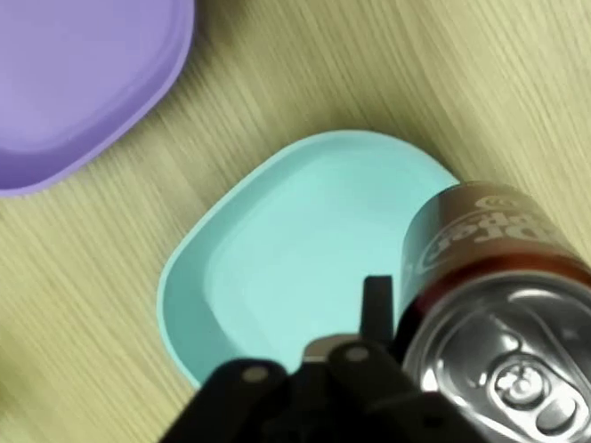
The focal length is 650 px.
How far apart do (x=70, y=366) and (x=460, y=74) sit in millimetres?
289

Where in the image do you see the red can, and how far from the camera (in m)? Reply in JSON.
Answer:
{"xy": [520, 319], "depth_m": 0.138}

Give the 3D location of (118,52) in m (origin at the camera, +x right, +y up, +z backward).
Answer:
(-0.086, 0.084, -0.342)

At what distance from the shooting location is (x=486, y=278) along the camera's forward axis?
5.47 inches

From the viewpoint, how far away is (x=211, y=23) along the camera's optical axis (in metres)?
0.329

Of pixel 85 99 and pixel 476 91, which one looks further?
pixel 85 99

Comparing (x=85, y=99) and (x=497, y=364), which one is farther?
(x=85, y=99)

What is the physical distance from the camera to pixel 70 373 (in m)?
0.419

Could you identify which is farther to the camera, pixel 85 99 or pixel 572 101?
pixel 85 99

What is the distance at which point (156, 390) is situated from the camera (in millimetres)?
412

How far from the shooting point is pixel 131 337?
1.318 feet

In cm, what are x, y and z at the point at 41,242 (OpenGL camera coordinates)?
(-14.1, -1.2, -39.1)

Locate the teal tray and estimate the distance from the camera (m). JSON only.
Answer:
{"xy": [293, 257], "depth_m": 0.359}

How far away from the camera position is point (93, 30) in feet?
1.119

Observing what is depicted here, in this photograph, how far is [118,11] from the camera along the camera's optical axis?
0.335m

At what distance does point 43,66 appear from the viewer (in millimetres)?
353

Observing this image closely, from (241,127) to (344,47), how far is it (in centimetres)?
6.8

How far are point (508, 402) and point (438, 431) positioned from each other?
0.200ft

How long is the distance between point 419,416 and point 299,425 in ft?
0.098
